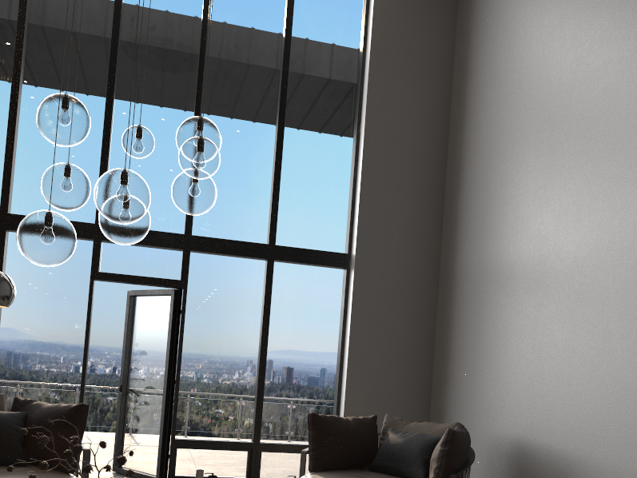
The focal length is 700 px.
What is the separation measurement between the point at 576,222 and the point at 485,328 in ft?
5.00

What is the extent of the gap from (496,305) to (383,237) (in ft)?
5.55

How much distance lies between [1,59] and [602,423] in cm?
631

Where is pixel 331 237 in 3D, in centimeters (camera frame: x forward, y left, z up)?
(762, -14, 1)

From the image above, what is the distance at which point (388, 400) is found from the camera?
7191 millimetres

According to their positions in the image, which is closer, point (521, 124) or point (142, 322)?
point (521, 124)

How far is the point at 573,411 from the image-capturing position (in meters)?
4.81

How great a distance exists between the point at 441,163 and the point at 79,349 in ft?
13.9

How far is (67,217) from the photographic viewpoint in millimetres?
7022

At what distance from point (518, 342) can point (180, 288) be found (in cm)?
336

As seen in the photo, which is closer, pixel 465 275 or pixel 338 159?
pixel 465 275

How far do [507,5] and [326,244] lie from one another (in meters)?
2.86

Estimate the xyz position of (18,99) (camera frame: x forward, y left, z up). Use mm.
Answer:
(7030, 2857, 1304)

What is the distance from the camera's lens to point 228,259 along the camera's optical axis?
288 inches

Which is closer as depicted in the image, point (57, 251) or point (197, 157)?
point (57, 251)

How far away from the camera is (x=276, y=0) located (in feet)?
25.9

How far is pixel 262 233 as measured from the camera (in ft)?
24.4

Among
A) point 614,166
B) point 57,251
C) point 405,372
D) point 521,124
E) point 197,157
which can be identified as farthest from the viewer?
point 405,372

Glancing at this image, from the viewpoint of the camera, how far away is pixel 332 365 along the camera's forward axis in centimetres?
739

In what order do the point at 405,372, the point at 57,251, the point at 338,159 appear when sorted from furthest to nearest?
the point at 338,159, the point at 405,372, the point at 57,251

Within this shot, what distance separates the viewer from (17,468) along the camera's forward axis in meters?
4.78

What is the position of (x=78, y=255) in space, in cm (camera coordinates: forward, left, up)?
(698, 235, -17)

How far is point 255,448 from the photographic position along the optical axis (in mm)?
6950
